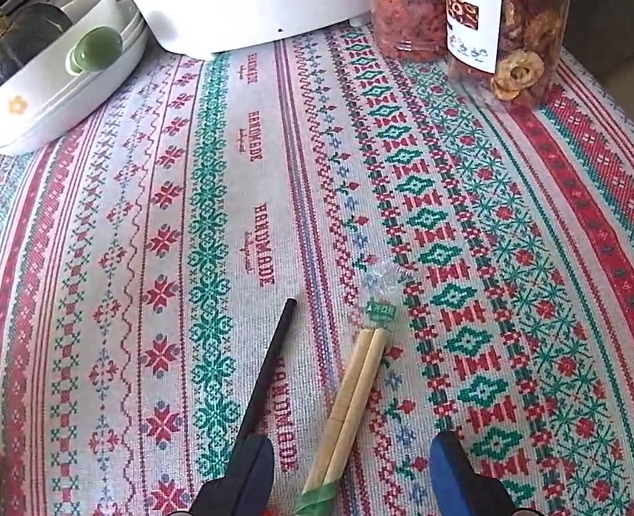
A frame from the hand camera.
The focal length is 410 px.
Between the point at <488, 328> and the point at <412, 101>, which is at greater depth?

point at <412, 101>

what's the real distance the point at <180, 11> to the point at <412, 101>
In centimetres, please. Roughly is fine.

16

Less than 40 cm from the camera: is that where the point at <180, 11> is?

Yes

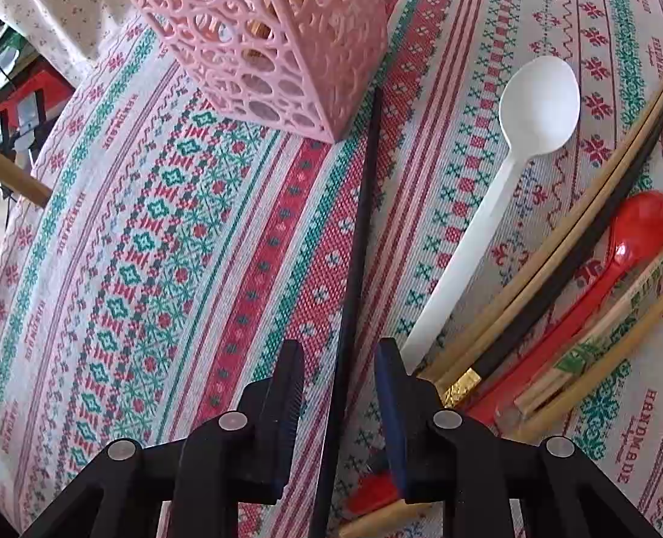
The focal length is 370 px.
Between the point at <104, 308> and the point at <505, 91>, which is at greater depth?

point at <104, 308>

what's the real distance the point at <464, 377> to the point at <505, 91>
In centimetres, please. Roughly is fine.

12

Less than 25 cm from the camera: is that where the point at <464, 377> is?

Yes

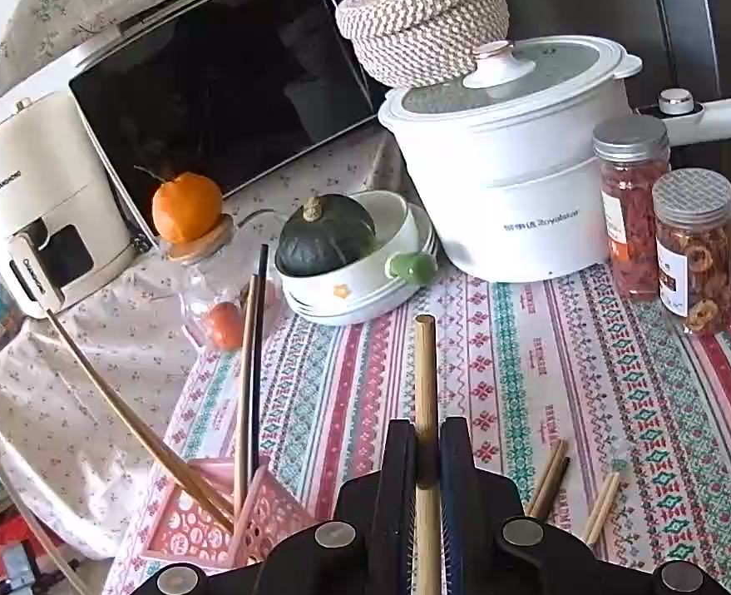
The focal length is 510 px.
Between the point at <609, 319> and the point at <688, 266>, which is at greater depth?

point at <609, 319>

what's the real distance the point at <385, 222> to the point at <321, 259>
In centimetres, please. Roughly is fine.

8

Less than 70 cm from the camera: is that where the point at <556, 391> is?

Yes

